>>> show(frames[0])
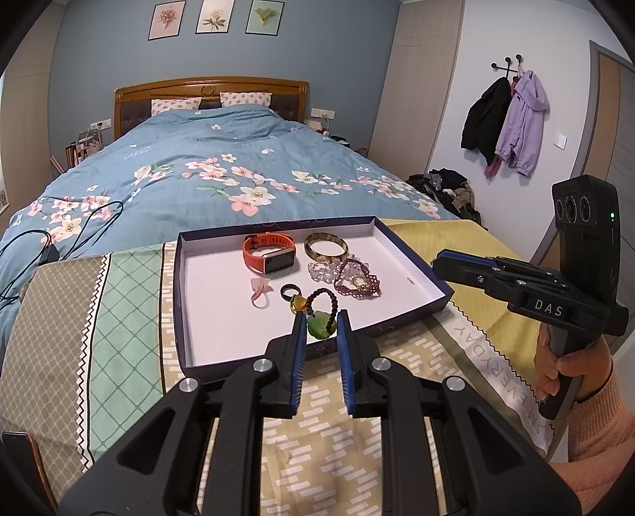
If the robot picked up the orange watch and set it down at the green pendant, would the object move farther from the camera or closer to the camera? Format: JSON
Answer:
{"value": "closer"}
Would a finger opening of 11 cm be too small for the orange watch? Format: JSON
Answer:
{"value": false}
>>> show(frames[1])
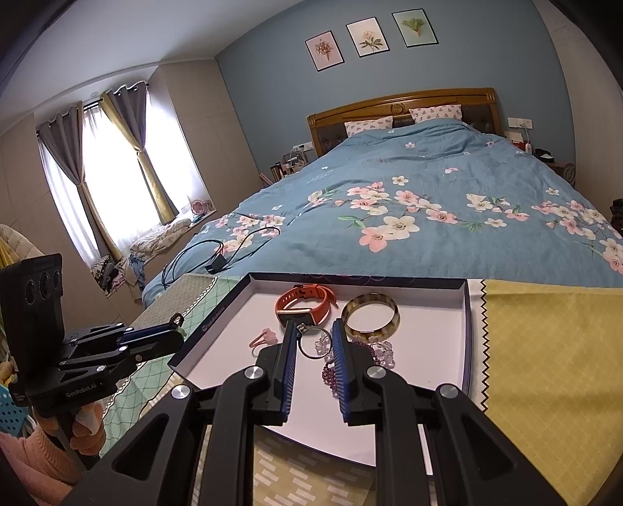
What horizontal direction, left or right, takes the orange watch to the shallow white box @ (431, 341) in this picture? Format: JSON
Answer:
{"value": "right"}
